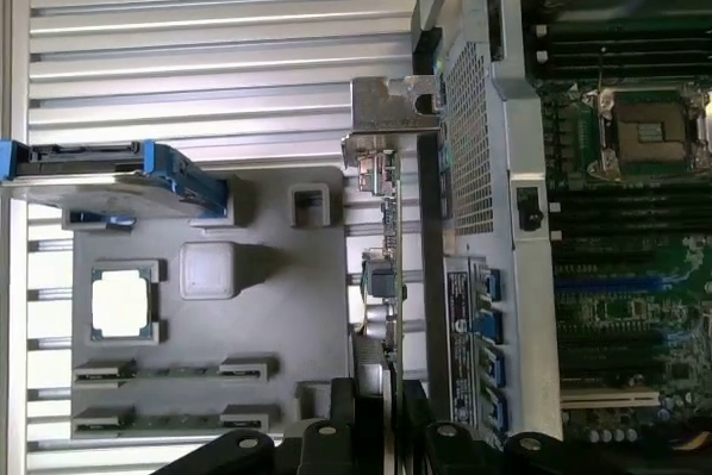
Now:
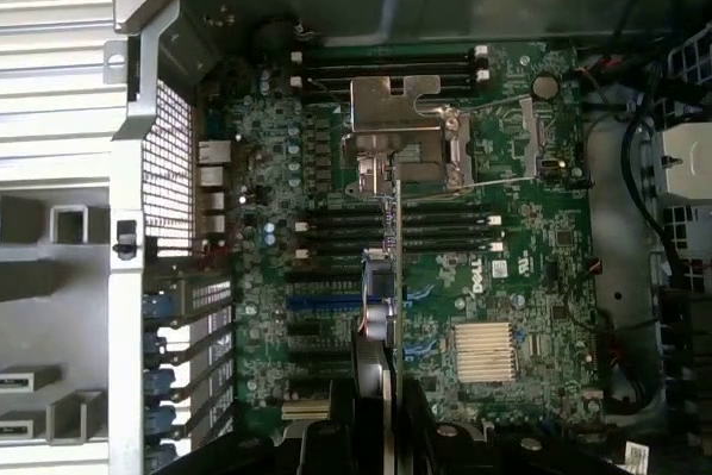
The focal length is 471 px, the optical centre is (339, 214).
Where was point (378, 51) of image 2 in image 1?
[614, 26]
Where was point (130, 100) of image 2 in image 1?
[494, 60]
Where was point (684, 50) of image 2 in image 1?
out of view
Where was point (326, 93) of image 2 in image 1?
[564, 69]
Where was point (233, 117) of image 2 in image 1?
hidden
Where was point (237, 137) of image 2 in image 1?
hidden
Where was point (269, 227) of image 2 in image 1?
hidden
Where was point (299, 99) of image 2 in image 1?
[536, 75]
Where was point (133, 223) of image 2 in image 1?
[535, 190]
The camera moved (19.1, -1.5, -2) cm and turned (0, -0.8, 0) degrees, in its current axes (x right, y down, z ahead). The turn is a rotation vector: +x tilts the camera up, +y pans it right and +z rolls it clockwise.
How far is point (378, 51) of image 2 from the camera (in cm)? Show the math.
Same point in image 1: (614, 26)
Lens distortion: small
With the camera's turn undone = (614, 26) rotated by (0, 0.8, 0) degrees = (623, 24)
Disparity in x = 623 - 378 = 245 px
Pixels from centre = 623 - 339 = 284 px
Depth = (focal length * move right - pixels from centre * move ahead) / disparity = (471 * 19.1 - 284 * (-2)) / 245 = (8996.1 - (-568)) / 245 = 9564.1 / 245 = 39.0 cm
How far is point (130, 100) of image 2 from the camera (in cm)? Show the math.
Same point in image 1: (494, 60)
Lens distortion: small
With the camera's turn undone = (494, 60) rotated by (0, 0.8, 0) degrees = (501, 59)
Disparity in x = 501 - 130 = 371 px
Pixels from centre = 501 - 339 = 162 px
Depth = (focal length * move right - pixels from centre * move ahead) / disparity = (471 * 19.1 - 162 * (-2)) / 371 = (8996.1 - (-324)) / 371 = 9320.1 / 371 = 25.1 cm
